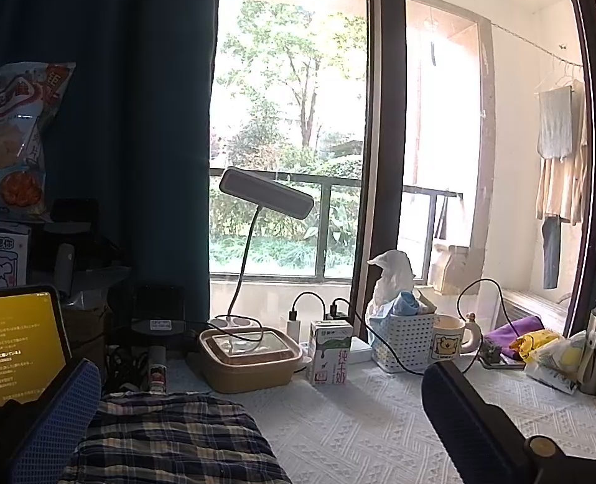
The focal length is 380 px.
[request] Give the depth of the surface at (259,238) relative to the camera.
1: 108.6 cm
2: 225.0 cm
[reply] 2: 225.0 cm
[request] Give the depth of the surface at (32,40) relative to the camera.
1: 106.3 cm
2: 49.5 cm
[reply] 2: 49.5 cm
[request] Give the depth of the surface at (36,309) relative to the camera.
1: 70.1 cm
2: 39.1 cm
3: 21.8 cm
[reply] 2: 39.1 cm
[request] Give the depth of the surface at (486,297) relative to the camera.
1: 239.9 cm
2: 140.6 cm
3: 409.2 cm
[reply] 1: 239.9 cm
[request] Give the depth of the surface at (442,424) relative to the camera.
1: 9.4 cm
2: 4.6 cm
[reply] 1: 9.4 cm
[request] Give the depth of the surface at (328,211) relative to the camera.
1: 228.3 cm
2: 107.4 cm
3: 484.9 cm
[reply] 1: 228.3 cm
